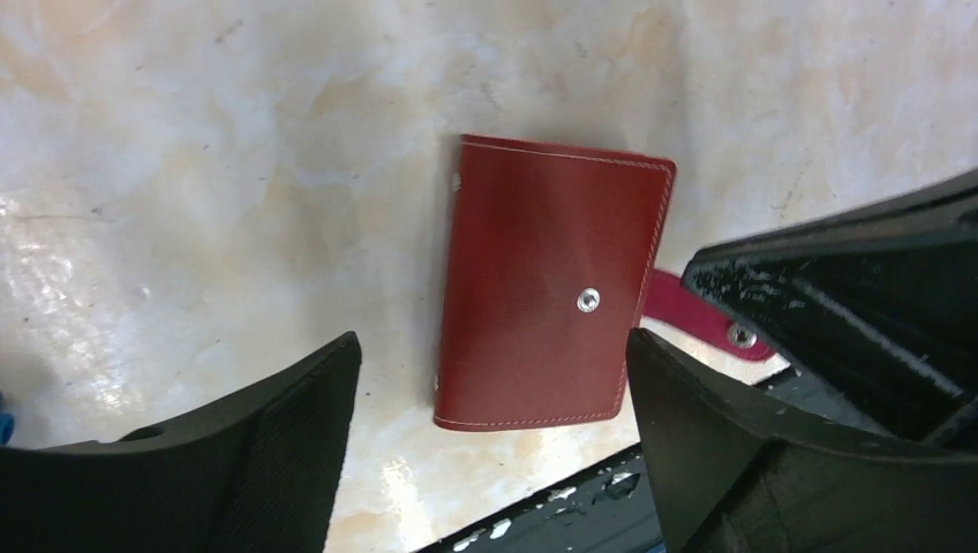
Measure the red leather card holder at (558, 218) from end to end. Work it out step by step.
Physical size ≈ 10.4 cm
Endpoints: (538, 426), (569, 147)
Size in pixels = √((569 - 538)² + (426 - 147)²) = 281 px
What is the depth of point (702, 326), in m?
0.182
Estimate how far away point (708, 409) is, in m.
0.094
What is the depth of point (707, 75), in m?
0.202
